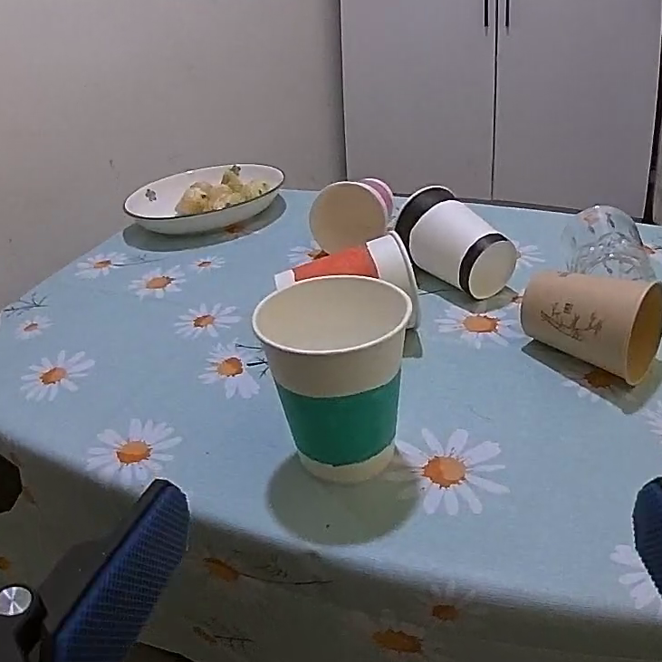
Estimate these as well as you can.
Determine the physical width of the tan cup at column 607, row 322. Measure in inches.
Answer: 2.2 inches
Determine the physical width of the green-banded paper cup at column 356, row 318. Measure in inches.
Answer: 2.4 inches
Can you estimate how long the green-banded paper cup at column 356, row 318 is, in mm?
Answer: 104 millimeters
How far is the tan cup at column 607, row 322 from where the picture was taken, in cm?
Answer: 32.8 centimeters
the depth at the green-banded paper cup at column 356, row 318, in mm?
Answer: 287 millimeters
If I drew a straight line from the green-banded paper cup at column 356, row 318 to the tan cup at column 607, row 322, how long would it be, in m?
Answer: 0.155 meters
